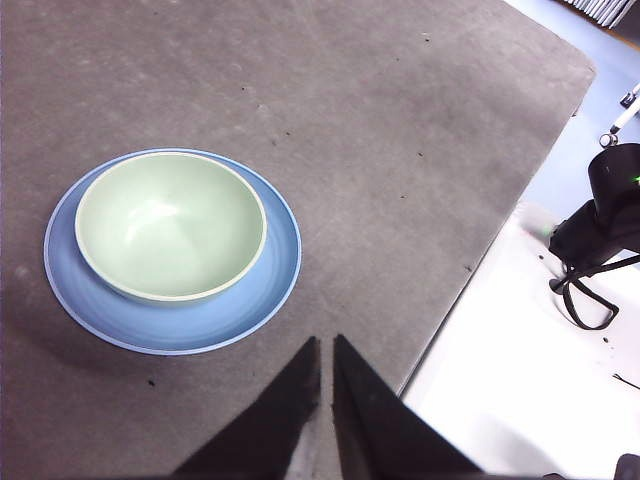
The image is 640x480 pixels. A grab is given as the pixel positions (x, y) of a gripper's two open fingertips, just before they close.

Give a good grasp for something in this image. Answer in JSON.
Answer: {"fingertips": [[147, 275], [159, 323]]}

